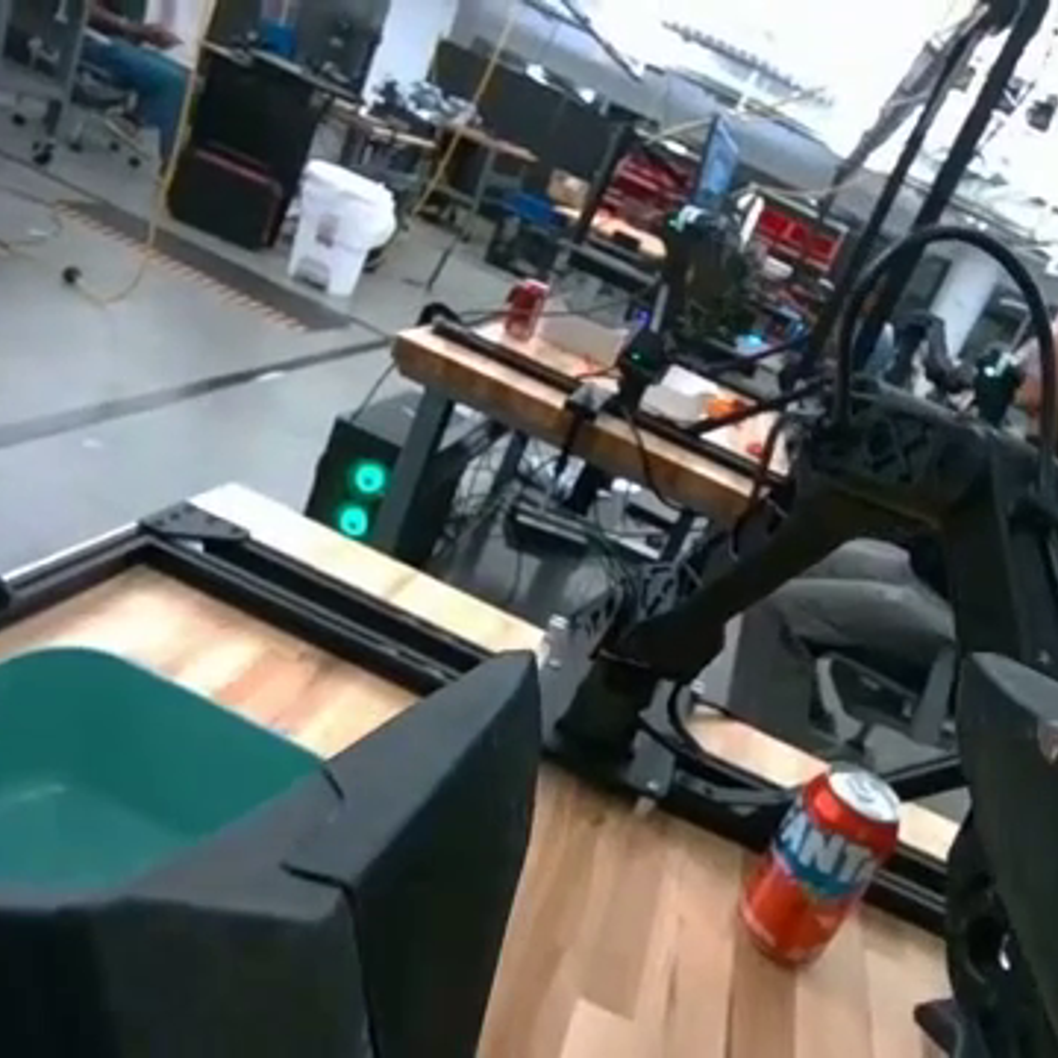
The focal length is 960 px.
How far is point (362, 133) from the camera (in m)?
5.283
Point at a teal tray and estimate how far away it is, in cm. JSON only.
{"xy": [63, 768], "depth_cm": 48.6}
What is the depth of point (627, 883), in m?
0.620
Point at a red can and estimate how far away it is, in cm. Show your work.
Pixel: (833, 841)
Edges: (762, 947), (876, 776)
Apparent size = √((876 − 762)² + (947 − 776)²) = 206 px
Physical size ≈ 13.1 cm
Distance from the camera = focal length × physical size ÷ apparent size = 960 × 13.1 ÷ 206 = 61.0 cm
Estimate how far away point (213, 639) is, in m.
0.665
